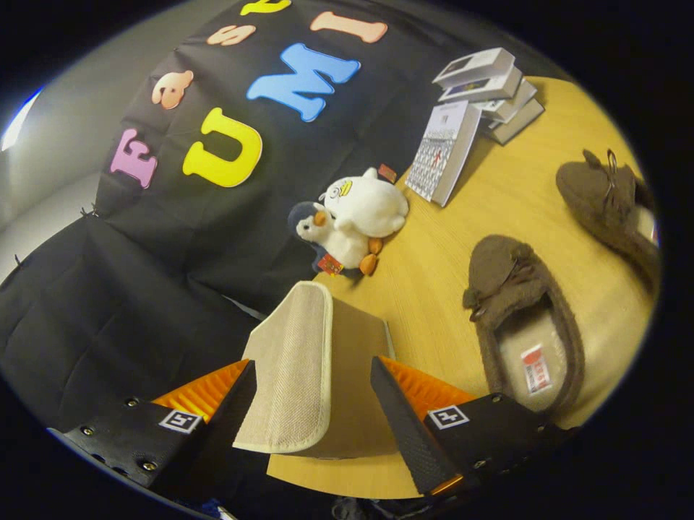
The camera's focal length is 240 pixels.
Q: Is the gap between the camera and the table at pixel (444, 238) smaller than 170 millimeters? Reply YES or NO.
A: NO
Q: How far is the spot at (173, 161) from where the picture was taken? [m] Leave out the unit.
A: 0.676
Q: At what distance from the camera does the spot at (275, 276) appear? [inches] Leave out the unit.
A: 37.9
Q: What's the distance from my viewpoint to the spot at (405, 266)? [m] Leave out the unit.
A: 0.433
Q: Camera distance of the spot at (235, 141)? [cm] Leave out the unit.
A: 67.0
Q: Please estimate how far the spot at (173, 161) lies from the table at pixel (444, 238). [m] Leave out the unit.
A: 0.978
